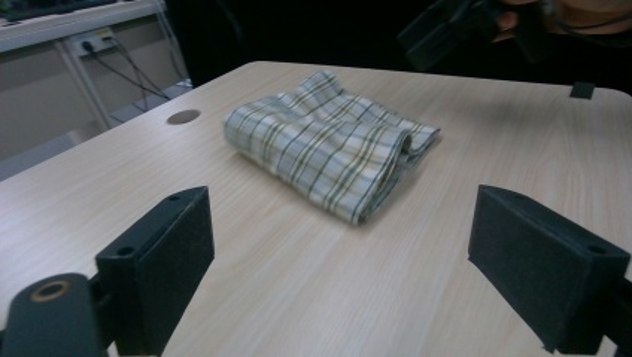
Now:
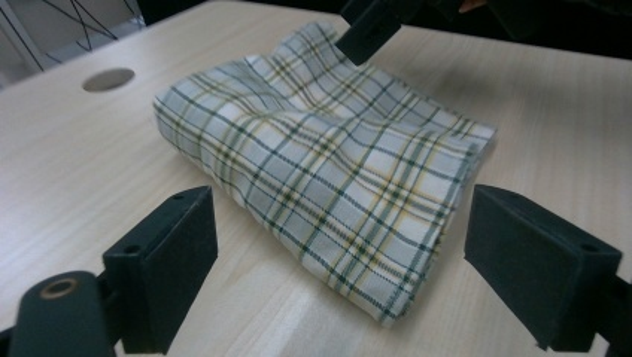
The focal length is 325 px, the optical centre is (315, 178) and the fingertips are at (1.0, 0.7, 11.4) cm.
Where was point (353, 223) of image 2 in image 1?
[337, 172]
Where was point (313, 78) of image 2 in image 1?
[320, 104]
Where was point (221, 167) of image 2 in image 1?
[263, 152]
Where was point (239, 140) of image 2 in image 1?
[273, 135]
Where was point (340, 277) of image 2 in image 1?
[329, 201]
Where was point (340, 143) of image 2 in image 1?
[331, 133]
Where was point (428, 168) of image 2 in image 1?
[380, 142]
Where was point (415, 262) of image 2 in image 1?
[369, 188]
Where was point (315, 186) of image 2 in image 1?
[316, 155]
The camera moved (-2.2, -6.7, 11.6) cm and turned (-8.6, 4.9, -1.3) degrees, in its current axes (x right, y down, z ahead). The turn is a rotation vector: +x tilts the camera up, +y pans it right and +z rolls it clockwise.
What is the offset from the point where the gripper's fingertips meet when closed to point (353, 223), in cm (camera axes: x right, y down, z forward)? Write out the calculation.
Same point in image 1: (337, 172)
Lens distortion: small
Corrected for the turn = (337, 172) rotated by (8.6, -4.9, 1.3) degrees = (310, 123)
Disparity in y = 123 - 223 = -100 px
Pixels from centre = 123 - 178 = -55 px
Depth = (focal length * move down - pixels from centre * move ahead) / disparity = (325 * (-6.7) - (-55) * 11.6) / (-100) = (-2177.5 - (-638)) / (-100) = -1539.5 / (-100) = 15.4 cm
Right of the camera = (x - centre x) * depth / focal length = (353 - 315) * 15.4 / 325 = 1.8 cm
Down from the camera = (y - centre y) * depth / focal length = (223 - 178) * 15.4 / 325 = 2.1 cm
From the fingertips = (right, down, depth) - fingertips = (1.8, 2.1, 15.4) - (1.0, 0.7, 11.4) = (0.8, 1.4, 4.0) cm
Between the fingers? no
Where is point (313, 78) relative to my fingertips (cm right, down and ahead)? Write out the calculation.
Same point in image 1: (320, 104)
Lens distortion: small
Corrected for the turn = (320, 104) rotated by (8.6, -4.9, 1.3) degrees = (294, 50)
Disparity in y = 50 - 78 = -28 px
Pixels from centre = 50 - 178 = -128 px
Depth = (focal length * move down - pixels from centre * move ahead) / disparity = (325 * (-6.7) - (-128) * 11.6) / (-28) = (-2177.5 - (-1484.8)) / (-28) = -692.7 / (-28) = 24.7 cm
Right of the camera = (x - centre x) * depth / focal length = (313 - 315) * 24.7 / 325 = -0.2 cm
Down from the camera = (y - centre y) * depth / focal length = (78 - 178) * 24.7 / 325 = -7.6 cm
From the fingertips = (right, down, depth) - fingertips = (-0.2, -7.6, 24.7) - (1.0, 0.7, 11.4) = (-1.2, -8.3, 13.3) cm
Between the fingers? no
